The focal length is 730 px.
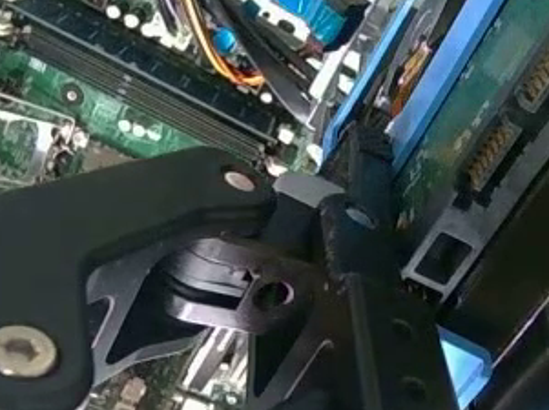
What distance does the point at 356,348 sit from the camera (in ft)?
0.266

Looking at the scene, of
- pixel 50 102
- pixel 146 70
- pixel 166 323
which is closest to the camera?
pixel 166 323

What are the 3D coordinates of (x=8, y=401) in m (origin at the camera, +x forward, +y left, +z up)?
(0.064, 0.022, -0.017)

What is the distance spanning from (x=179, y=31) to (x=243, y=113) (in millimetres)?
49

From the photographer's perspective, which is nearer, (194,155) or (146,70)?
(194,155)

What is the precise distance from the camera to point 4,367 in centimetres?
6.6

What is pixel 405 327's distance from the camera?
0.088 m

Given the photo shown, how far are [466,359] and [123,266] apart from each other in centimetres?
6.3

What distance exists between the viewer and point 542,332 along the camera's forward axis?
4.42 inches

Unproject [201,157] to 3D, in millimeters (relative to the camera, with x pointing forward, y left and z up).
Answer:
(112, 11, 7)

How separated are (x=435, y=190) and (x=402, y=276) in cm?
1.6

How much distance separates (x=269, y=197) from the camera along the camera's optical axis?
0.360 feet

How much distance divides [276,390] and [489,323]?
0.139ft

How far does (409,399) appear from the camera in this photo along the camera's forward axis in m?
0.076

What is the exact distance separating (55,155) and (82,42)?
7.8 centimetres

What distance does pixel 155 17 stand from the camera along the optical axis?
34.9 cm

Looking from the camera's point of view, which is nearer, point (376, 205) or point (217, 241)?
point (217, 241)

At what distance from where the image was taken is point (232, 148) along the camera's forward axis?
0.389m

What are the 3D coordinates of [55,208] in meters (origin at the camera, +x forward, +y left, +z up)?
(0.089, 0.025, -0.001)

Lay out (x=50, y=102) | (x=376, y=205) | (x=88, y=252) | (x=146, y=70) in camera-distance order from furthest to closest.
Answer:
(x=50, y=102), (x=146, y=70), (x=376, y=205), (x=88, y=252)

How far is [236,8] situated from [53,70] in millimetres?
124

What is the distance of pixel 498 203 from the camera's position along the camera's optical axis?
4.46 inches

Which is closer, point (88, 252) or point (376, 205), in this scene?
point (88, 252)
